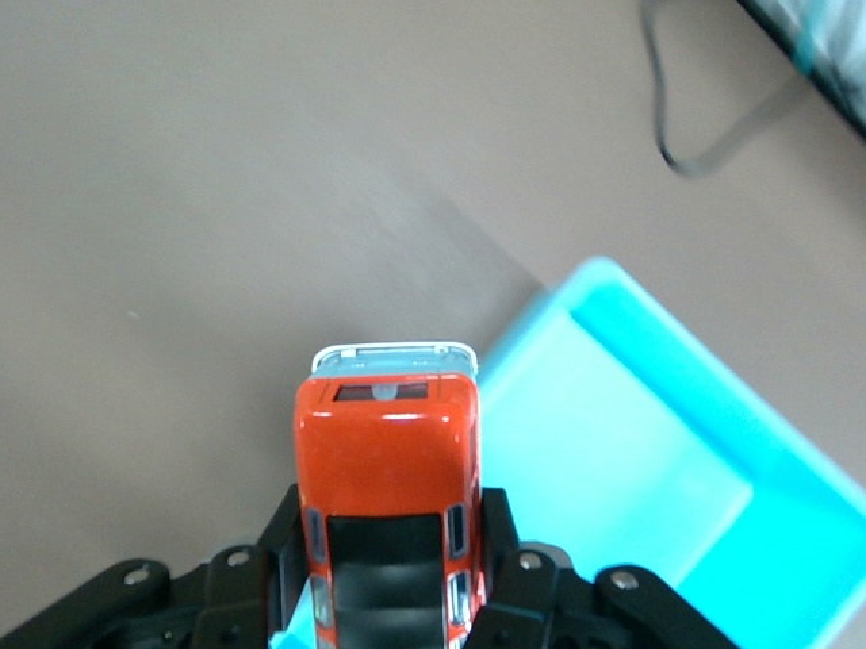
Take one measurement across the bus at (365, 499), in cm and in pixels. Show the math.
True size ≈ 4.6 cm
Endpoints: (299, 504), (480, 491)
Size in pixels = √((480 - 299)² + (504 - 491)²) = 181 px
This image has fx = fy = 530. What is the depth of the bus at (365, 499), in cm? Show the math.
Depth = focal length · true size / size in pixels = 530 · 4.6 / 181 = 13.5 cm
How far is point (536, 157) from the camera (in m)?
0.372
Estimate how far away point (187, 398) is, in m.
0.351
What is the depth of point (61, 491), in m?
0.344
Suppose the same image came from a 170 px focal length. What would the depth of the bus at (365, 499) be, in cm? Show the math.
Depth = focal length · true size / size in pixels = 170 · 4.6 / 181 = 4.3 cm
